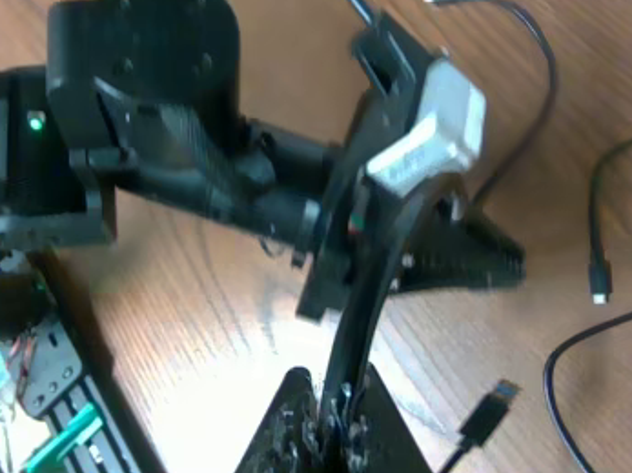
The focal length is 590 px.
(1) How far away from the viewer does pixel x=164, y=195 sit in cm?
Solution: About 27.3 cm
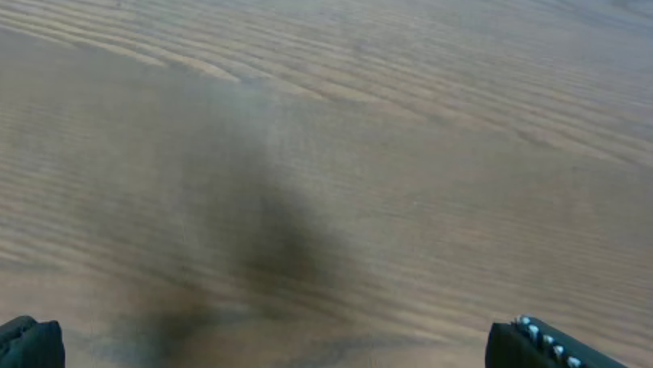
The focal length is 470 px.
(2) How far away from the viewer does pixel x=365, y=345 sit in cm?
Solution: About 29.5 cm
